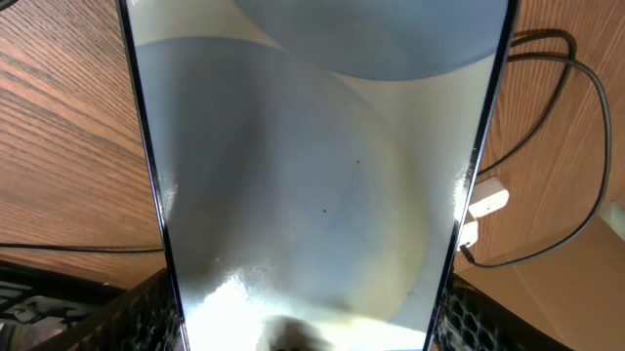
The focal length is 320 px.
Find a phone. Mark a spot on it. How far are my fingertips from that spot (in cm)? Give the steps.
Where the fingertips would meet: at (310, 288), depth ≈ 9.5 cm
Phone: at (315, 100), depth ≈ 6.6 cm
Forward = object depth − fingertip depth = 6.6 − 9.5 = -2.9 cm
Right of the fingertips ≈ 0.1 cm
Down from the fingertips ≈ -4.9 cm
Total distance = √(forward² + right² + down²) = √((-2.9)² + 0.1² + (-4.9)²) = 5.7 cm
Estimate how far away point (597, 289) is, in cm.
63.5
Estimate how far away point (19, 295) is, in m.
0.303
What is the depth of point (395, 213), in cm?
7.7
